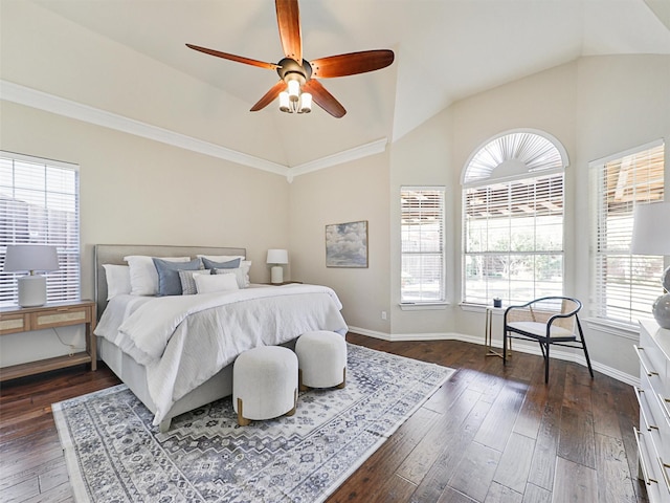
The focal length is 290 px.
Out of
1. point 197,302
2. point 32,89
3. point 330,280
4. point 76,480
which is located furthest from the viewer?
point 330,280

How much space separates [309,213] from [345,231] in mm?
933

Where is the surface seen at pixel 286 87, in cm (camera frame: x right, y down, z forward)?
(-43, -143, 256)

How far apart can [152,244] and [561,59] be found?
5.45m

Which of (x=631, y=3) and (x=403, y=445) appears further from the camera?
(x=631, y=3)

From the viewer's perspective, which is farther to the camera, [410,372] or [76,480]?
[410,372]

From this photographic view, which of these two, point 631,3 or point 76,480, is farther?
point 631,3

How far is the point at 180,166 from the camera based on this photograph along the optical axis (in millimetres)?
4156

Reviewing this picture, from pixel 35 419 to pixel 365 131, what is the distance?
4551mm

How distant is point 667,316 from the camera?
1.49 meters

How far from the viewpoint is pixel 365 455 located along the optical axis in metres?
1.81

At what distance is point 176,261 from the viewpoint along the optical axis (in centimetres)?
359

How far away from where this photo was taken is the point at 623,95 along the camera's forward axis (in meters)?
2.90

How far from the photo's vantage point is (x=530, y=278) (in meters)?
3.75

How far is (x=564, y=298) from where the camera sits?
10.7ft

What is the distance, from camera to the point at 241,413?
82.2 inches

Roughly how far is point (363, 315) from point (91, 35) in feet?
15.1

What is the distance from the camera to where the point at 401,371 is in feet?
10.1

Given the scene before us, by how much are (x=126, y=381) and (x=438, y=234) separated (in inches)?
159

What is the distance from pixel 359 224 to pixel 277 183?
191cm

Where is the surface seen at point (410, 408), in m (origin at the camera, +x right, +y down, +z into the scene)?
(0.61, 1.26, 2.36)

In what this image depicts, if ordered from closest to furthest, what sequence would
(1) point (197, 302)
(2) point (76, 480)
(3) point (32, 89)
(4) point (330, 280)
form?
(2) point (76, 480), (1) point (197, 302), (3) point (32, 89), (4) point (330, 280)

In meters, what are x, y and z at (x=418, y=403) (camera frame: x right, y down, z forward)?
(0.69, 1.26, 2.42)
